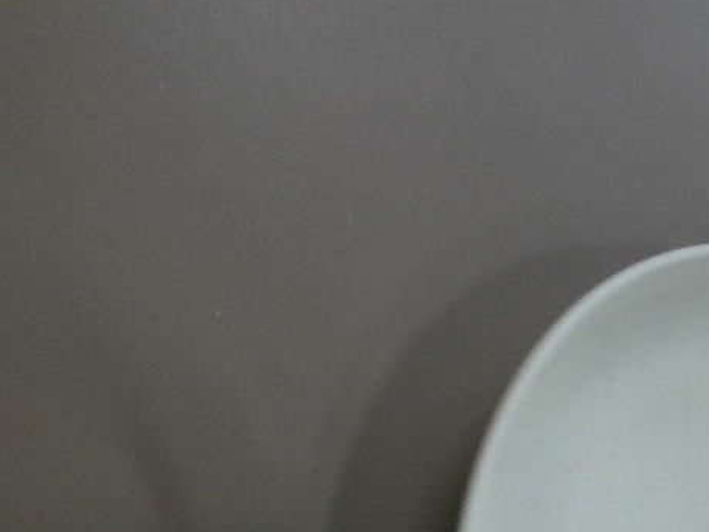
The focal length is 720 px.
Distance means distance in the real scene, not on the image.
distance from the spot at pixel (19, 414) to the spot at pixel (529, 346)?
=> approximately 128 mm
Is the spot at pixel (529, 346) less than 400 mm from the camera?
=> yes
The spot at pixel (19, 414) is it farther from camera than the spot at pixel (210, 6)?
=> no
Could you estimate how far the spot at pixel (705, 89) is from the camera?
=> approximately 240 mm
